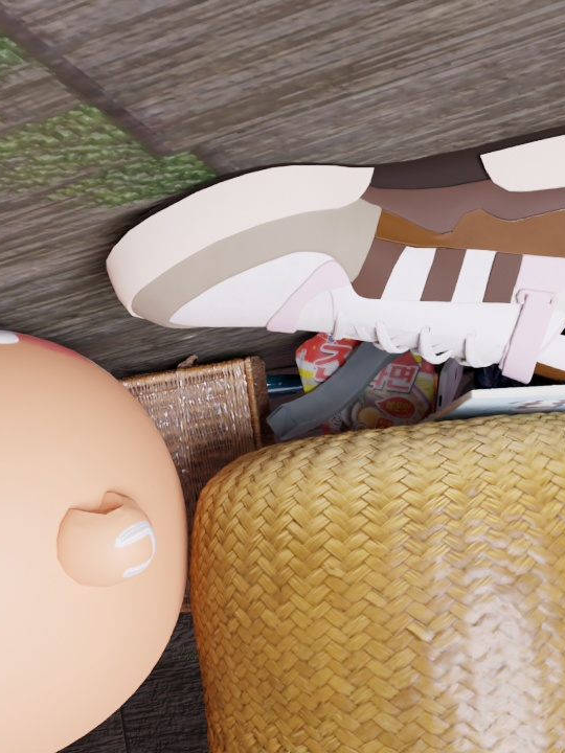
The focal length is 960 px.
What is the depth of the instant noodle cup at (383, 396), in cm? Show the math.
Endpoints: (299, 375), (438, 375)
True size ≈ 11.3 cm
Apparent size = 438 − 299 = 139 px
Depth = focal length × true size ÷ apparent size = 960 × 11.3 ÷ 139 = 78.0 cm
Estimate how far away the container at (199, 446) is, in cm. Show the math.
Endpoints: (123, 380), (190, 523)
True size ≈ 12.4 cm
Apparent size = √((190 − 123)² + (523 − 380)²) = 158 px
Depth = focal length × true size ÷ apparent size = 960 × 12.4 ÷ 158 = 75.3 cm
